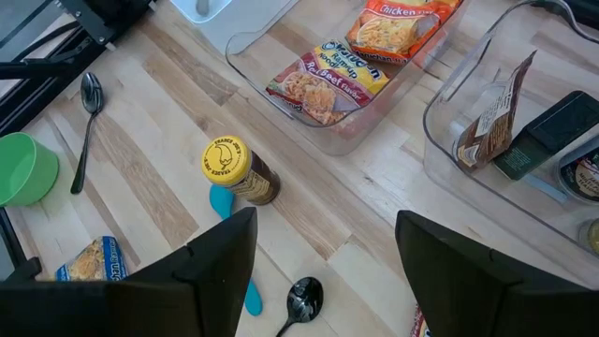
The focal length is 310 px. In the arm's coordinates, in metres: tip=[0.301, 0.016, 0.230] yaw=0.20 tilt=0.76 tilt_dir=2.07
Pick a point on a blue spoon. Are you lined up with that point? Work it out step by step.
Blue spoon: at (255, 300)
Going straight down, the gripper lands at: (371, 263)
Gap right in the image ≈ -0.130 m
Gap up in the image ≈ -0.039 m
Image right, in the arm's axes = (cos(yaw), sin(yaw)) = (cos(0.20), sin(0.20)) = (0.980, 0.199)
Image up, in the arm's axes = (-sin(yaw), cos(yaw)) = (-0.199, 0.980)
Move = gap right · image right + gap up · image up = -0.130 · (0.980, 0.199) + (-0.039) · (-0.199, 0.980) = (-0.120, -0.064) m
Target = tip + move = (0.301, 0.016) + (-0.120, -0.064) = (0.181, -0.048) m
Length of the move = √((-0.120)² + (-0.064)²) = 0.136 m
Lined up (within 0.02 m)? 0.136 ≥ 0.02, so no
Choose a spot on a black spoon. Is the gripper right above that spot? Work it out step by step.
Black spoon: at (306, 295)
Going straight down, the gripper lands at: (371, 263)
Gap right in the image ≈ -0.067 m
Gap up in the image ≈ -0.031 m
Image right, in the arm's axes = (cos(yaw), sin(yaw)) = (cos(0.20), sin(0.20)) = (0.980, 0.199)
Image up, in the arm's axes = (-sin(yaw), cos(yaw)) = (-0.199, 0.980)
Move = gap right · image right + gap up · image up = -0.067 · (0.980, 0.199) + (-0.031) · (-0.199, 0.980) = (-0.059, -0.044) m
Target = tip + move = (0.301, 0.016) + (-0.059, -0.044) = (0.242, -0.028) m
Length of the move = √((-0.059)² + (-0.044)²) = 0.074 m
Lined up (within 0.02 m)? 0.074 ≥ 0.02, so no
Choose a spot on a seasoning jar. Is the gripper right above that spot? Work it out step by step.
Seasoning jar: at (236, 169)
Going straight down, the gripper lands at: (371, 263)
Gap right in the image ≈ -0.111 m
Gap up in the image ≈ 0.079 m
Image right, in the arm's axes = (cos(yaw), sin(yaw)) = (cos(0.20), sin(0.20)) = (0.980, 0.199)
Image up, in the arm's axes = (-sin(yaw), cos(yaw)) = (-0.199, 0.980)
Move = gap right · image right + gap up · image up = -0.111 · (0.980, 0.199) + 0.079 · (-0.199, 0.980) = (-0.125, 0.055) m
Target = tip + move = (0.301, 0.016) + (-0.125, 0.055) = (0.176, 0.071) m
Length of the move = √((-0.125)² + 0.055²) = 0.137 m
Lined up (within 0.02 m)? 0.137 ≥ 0.02, so no
